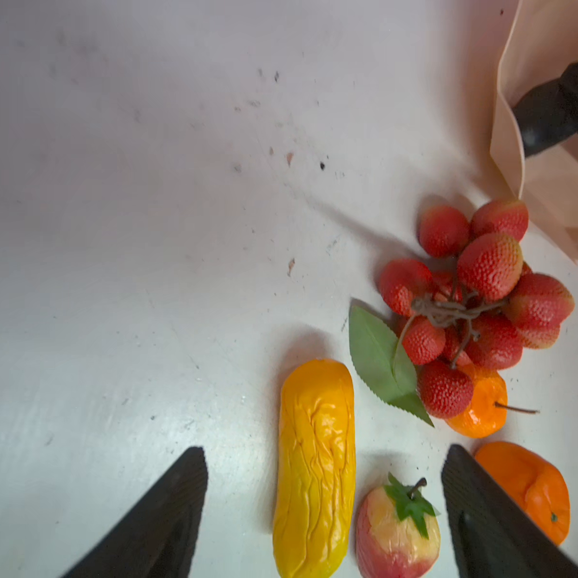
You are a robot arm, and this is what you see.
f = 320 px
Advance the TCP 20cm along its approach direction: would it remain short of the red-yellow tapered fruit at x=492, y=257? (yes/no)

No.

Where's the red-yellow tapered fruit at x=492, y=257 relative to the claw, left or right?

right

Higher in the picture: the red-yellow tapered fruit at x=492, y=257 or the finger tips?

The red-yellow tapered fruit at x=492, y=257.

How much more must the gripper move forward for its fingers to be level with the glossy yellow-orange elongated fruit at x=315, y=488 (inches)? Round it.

2

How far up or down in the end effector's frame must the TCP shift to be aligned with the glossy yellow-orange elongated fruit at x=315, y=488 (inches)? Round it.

down by 4

